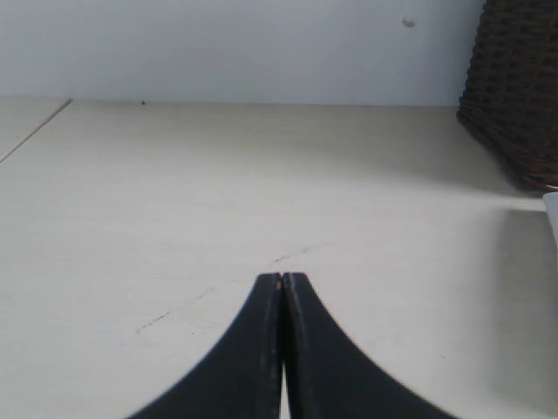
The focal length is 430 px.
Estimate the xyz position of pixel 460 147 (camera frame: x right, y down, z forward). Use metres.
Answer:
(0.239, -0.055, 0.563)

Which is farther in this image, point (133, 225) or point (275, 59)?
point (275, 59)

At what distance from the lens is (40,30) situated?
64.2 cm

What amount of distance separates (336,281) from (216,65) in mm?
424

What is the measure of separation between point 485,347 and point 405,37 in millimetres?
461

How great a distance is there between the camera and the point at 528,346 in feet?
1.026

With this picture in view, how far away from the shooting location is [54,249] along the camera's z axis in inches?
15.89

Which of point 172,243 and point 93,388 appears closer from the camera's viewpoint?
point 93,388

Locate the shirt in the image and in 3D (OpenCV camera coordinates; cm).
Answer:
(554,213), at (26.5, 2.2, 41.5)

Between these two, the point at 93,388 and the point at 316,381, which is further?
the point at 93,388

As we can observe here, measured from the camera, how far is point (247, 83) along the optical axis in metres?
0.675

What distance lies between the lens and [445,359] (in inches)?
12.01

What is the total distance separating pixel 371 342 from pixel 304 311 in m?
0.247

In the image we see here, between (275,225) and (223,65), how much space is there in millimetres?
333

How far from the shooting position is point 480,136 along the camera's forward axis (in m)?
0.574

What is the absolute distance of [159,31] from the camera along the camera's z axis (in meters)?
0.636

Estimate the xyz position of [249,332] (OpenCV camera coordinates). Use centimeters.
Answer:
(-0.5, 2.8, 8.5)

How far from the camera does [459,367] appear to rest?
0.982ft
